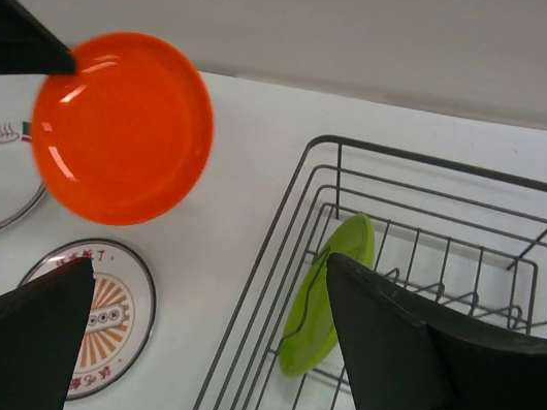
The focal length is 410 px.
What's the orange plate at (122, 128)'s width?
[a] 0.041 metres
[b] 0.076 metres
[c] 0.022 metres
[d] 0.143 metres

[d]

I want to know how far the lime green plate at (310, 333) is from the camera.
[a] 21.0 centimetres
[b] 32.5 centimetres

[b]

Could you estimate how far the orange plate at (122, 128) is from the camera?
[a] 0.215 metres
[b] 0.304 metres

[b]

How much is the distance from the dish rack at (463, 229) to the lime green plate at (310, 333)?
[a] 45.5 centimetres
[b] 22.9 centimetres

[b]

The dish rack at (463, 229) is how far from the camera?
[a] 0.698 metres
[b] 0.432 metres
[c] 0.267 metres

[b]

